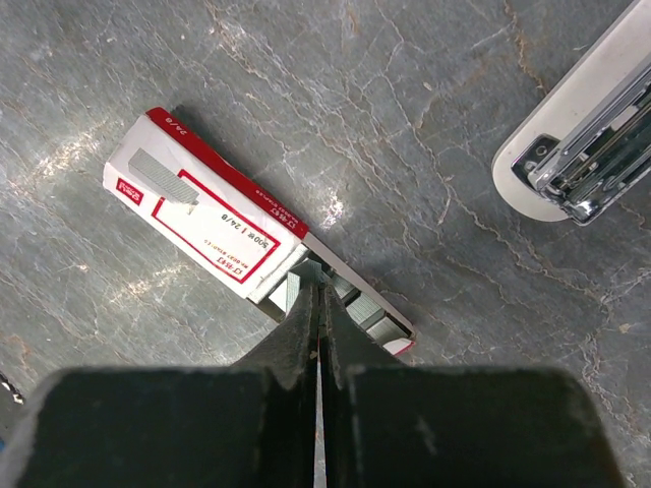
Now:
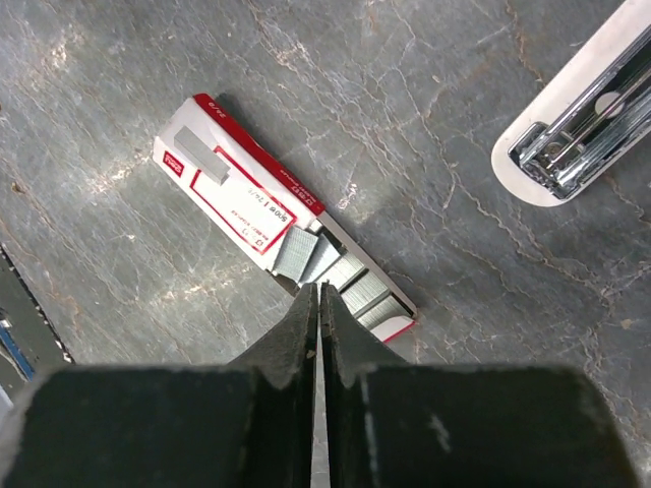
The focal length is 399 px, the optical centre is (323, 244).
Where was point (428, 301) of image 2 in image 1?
[424, 318]
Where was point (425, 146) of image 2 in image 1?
[417, 160]
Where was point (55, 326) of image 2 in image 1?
[0, 368]
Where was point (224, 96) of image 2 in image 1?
[182, 108]
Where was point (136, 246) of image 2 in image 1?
[90, 277]
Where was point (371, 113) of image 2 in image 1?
[356, 124]
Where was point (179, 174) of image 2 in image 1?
[138, 202]
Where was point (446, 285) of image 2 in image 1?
[442, 301]
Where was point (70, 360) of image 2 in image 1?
[22, 399]
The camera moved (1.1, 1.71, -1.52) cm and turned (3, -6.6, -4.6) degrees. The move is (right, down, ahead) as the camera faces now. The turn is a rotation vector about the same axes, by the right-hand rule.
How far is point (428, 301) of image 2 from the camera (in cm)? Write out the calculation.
Match in image 1: (424, 318)
Lens distortion: small
Without the rotation = (424, 318) rotated by (-3, 6.6, 4.6) degrees = (469, 353)
Shift in y = 353 - 301 = 52 px
Pixels from centre = 353 - 244 = 109 px
Depth = (focal length * move down - pixels from centre * move ahead) / shift = (399 * 1.71 - 109 * (-1.52)) / 52 = (682.29 - (-165.68)) / 52 = 847.97 / 52 = 16.3 cm
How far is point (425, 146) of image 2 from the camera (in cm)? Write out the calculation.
Match in image 1: (417, 160)
Lens distortion: small
Without the rotation = (417, 160) rotated by (-3, 6.6, 4.6) degrees = (472, 189)
Shift in x = 472 - 425 = 47 px
Pixels from centre = 472 - 323 = 149 px
Depth = (focal length * move right - pixels from centre * move ahead) / shift = (399 * 1.1 - 149 * (-1.52)) / 47 = (438.9 - (-226.48)) / 47 = 665.38 / 47 = 14.2 cm
